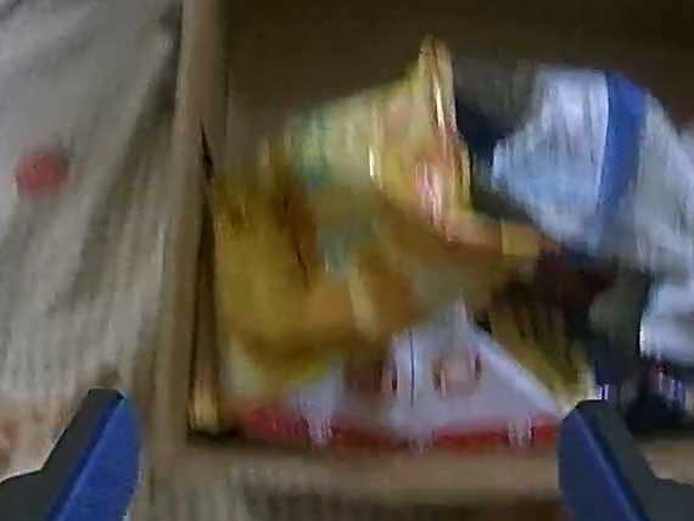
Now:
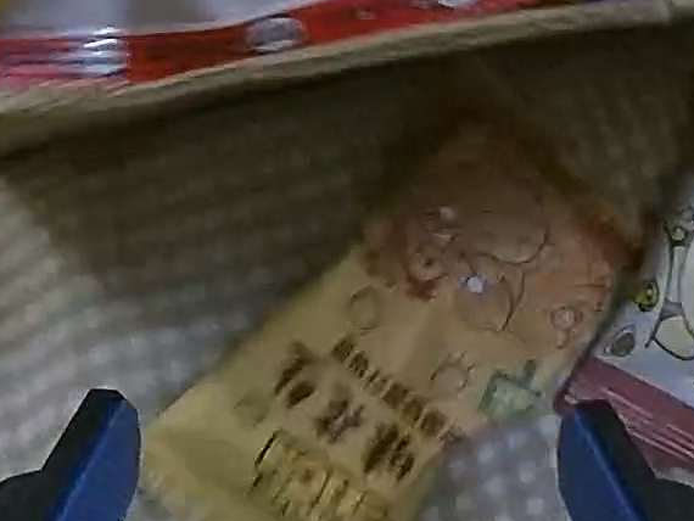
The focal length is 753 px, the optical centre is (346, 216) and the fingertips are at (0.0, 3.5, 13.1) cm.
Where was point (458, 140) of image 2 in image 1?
[501, 503]
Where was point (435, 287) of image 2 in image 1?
out of view
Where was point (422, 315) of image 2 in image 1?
out of view
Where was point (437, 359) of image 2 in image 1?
out of view
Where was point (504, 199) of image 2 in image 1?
out of view
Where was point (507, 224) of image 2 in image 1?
out of view
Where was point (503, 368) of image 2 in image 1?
out of view
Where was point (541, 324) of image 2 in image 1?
out of view
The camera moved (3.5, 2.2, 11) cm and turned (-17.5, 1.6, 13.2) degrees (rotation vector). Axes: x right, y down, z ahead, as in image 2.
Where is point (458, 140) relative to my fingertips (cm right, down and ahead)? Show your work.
Match in image 1: (501, 503)
Lens distortion: too large to triangulate
Depth ≈ 15.3 cm
Right of the camera = (x - centre x) × depth / focal length = (458 - 346) × 15.3 / 753 = 2.3 cm
Down from the camera = (y - centre y) × depth / focal length = (140 - 216) × 15.3 / 753 = -1.5 cm
From the fingertips = (right, down, depth) - fingertips = (2.3, -1.5, 15.3) - (0.0, 3.5, 13.1) = (2.3, -5.0, 2.2) cm
Between the fingers? no
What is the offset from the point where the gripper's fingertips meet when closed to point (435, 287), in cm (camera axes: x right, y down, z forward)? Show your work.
Match in image 1: out of view, so can't triangulate
Depth ≈ 14.0 cm
Right of the camera = (x - centre x) × depth / focal length = (435 - 346) × 14.0 / 753 = 1.7 cm
Down from the camera = (y - centre y) × depth / focal length = (287 - 216) × 14.0 / 753 = 1.3 cm
From the fingertips = (right, down, depth) - fingertips = (1.7, 1.3, 14.0) - (0.0, 3.5, 13.1) = (1.7, -2.2, 0.9) cm
Between the fingers? no
